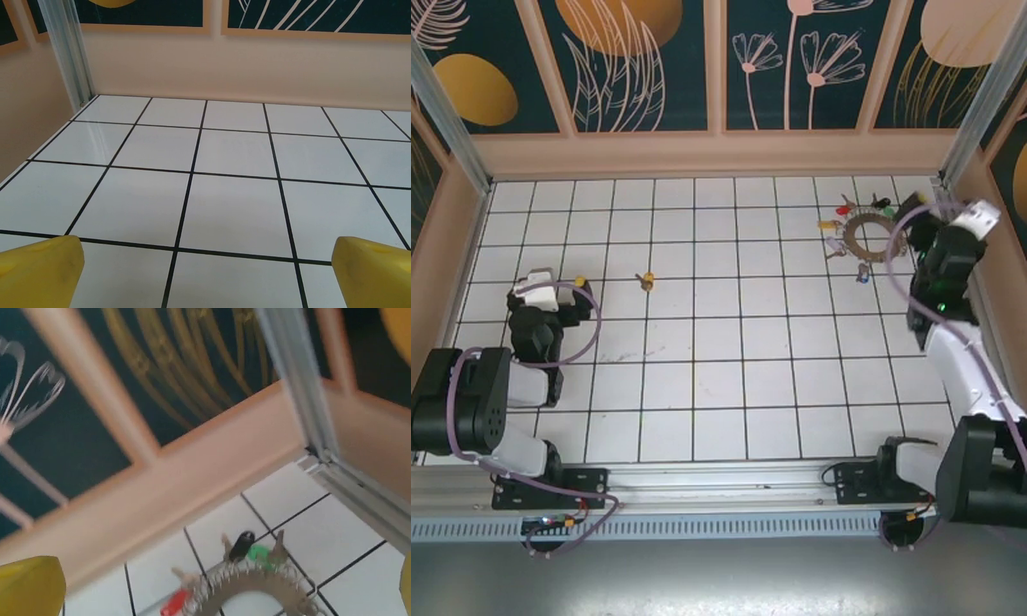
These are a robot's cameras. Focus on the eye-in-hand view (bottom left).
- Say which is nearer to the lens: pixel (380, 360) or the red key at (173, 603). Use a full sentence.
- In the depth comparison of pixel (380, 360) and the red key at (173, 603), the closer one is pixel (380, 360).
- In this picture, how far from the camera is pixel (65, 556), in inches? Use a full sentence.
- Pixel (65, 556) appears at a camera distance of 20.7in.
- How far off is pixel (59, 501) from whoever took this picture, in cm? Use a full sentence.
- Relative to the camera, pixel (59, 501) sits at a depth of 48.7cm.
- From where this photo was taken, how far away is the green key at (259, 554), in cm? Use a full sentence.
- The distance between the lens and the green key at (259, 554) is 42.4cm.
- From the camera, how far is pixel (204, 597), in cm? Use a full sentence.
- Pixel (204, 597) appears at a camera distance of 41.3cm.
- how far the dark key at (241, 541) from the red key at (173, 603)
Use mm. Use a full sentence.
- The estimated distance from the red key at (173, 603) to the dark key at (241, 541) is 112mm.
